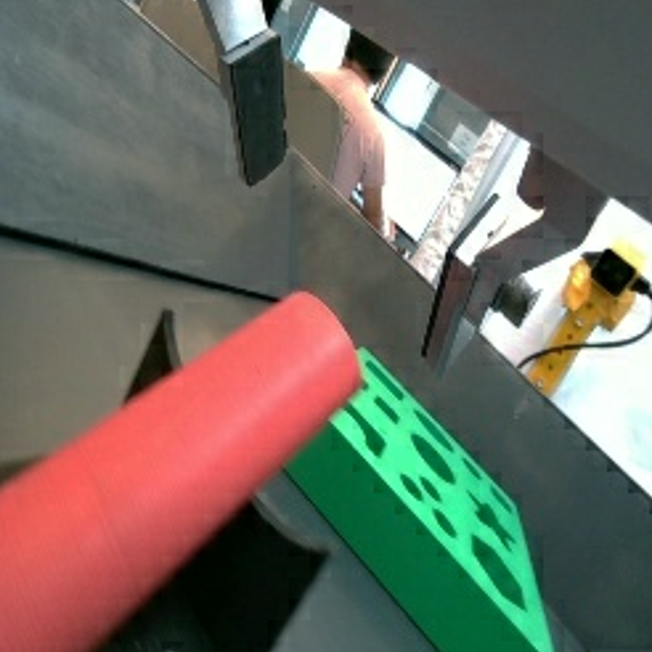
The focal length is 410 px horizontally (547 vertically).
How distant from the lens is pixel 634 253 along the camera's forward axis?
1.711 ft

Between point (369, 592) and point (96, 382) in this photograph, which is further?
point (369, 592)

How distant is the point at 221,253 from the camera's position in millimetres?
499

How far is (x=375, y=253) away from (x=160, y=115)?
0.330 meters

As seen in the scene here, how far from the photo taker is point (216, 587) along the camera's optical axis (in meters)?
0.183

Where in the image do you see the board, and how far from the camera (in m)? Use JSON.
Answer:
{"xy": [430, 504], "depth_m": 0.328}

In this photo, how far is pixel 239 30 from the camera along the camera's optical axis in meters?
0.136

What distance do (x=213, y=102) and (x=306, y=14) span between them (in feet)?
13.000

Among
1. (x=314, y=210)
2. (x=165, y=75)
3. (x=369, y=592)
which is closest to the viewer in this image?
(x=369, y=592)

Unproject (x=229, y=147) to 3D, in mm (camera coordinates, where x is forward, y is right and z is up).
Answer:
(540, -127, 177)

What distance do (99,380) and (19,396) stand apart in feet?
0.163

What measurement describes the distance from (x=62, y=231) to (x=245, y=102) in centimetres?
26.2

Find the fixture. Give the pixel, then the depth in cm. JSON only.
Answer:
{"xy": [245, 555], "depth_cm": 17.7}

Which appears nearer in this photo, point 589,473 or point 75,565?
point 75,565

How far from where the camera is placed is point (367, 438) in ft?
1.193

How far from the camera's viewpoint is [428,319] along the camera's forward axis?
0.593 meters

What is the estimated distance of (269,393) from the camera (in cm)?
17.0

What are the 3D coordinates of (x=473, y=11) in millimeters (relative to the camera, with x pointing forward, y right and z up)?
(61, 22, 35)

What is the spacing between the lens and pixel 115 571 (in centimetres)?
12.8
